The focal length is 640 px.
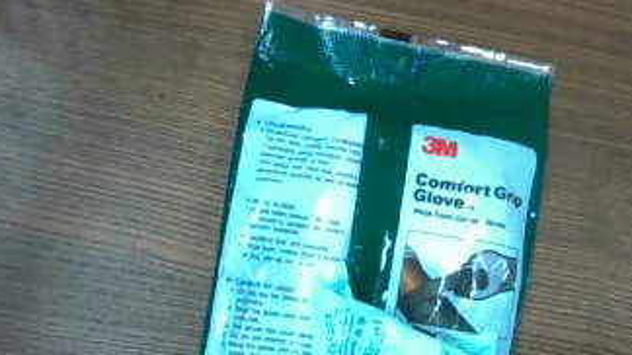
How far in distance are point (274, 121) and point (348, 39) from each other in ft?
0.17

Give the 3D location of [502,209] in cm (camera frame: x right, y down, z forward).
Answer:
(8.1, 1.4, 27.0)

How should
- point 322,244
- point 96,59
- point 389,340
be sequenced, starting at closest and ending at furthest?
1. point 389,340
2. point 322,244
3. point 96,59

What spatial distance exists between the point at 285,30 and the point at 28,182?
0.13 metres

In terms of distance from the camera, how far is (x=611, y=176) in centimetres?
29.1

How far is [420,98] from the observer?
0.920 feet

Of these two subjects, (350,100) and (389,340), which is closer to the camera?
(389,340)

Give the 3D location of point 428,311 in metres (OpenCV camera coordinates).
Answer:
(0.047, 0.055, 0.260)

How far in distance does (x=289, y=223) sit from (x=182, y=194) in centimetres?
4.9

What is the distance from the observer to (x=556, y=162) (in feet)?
0.95

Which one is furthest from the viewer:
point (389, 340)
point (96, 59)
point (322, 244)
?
point (96, 59)

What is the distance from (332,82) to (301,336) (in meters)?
0.11

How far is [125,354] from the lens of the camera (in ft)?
0.87

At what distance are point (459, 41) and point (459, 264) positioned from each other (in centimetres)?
10.7

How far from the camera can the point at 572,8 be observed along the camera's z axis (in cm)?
30.4

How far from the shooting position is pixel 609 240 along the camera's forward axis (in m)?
0.28

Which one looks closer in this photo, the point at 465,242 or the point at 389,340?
the point at 389,340

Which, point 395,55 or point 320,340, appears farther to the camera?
point 395,55

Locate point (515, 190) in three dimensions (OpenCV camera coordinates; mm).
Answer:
(89, 6, 273)

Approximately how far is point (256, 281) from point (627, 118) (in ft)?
0.63

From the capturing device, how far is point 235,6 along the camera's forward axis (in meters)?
0.29

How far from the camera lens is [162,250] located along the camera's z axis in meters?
0.27

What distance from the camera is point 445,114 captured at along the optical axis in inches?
10.96
